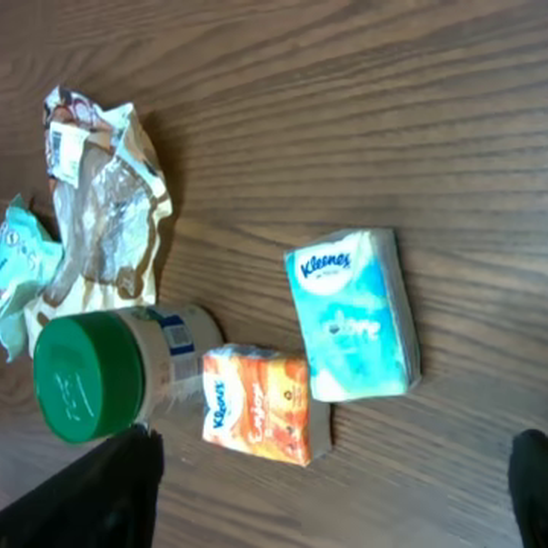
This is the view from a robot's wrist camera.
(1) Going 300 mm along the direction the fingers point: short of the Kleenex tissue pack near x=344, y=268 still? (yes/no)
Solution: no
